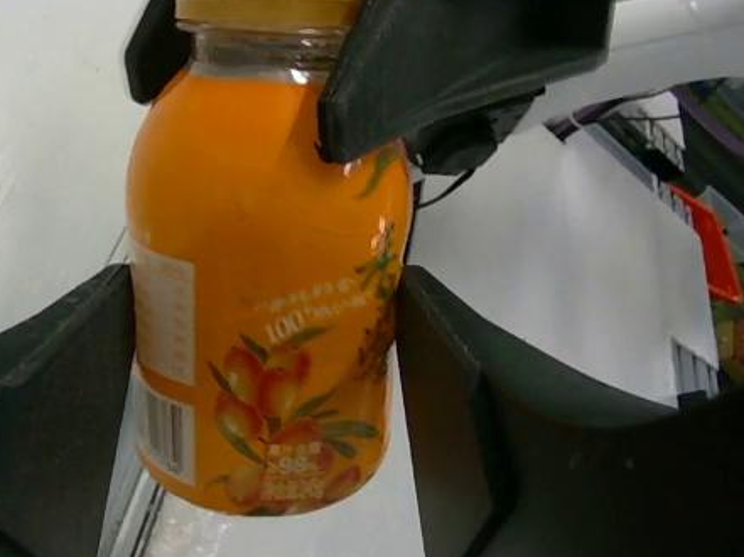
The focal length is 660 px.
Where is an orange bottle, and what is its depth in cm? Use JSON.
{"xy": [269, 245], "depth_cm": 11.8}
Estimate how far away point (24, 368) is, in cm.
8.9
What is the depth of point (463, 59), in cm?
13.7
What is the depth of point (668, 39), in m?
0.399
